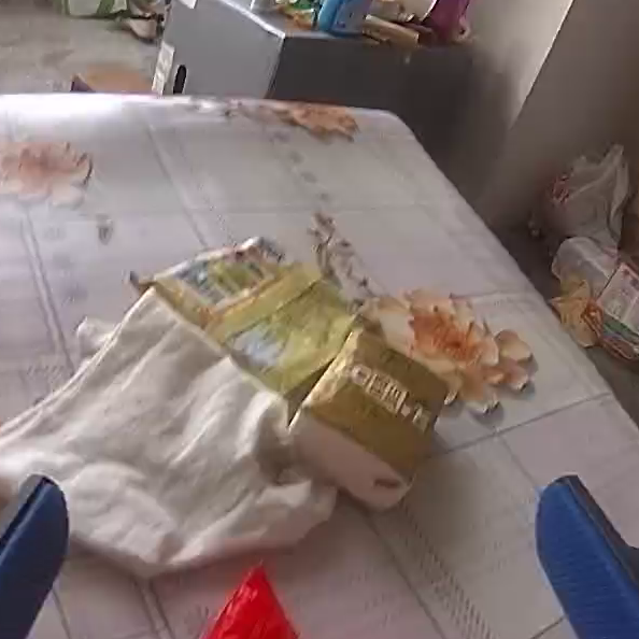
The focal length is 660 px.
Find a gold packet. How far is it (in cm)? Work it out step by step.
Pixel: (373, 399)
Opposite edges: (317, 383), (425, 456)
Size in the image = √((425 - 317)² + (456 - 383)²) = 130 px
True size ≈ 5.4 cm
Distance = focal length × true size / size in the image = 660 × 5.4 / 130 = 27.4 cm
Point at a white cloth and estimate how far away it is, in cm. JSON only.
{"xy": [166, 431], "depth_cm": 25.4}
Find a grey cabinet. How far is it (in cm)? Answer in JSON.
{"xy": [295, 55], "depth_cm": 102.8}
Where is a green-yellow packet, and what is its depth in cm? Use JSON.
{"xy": [263, 302], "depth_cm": 33.1}
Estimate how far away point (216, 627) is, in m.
0.201
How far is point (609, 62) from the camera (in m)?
1.379
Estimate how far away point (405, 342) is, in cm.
36.5
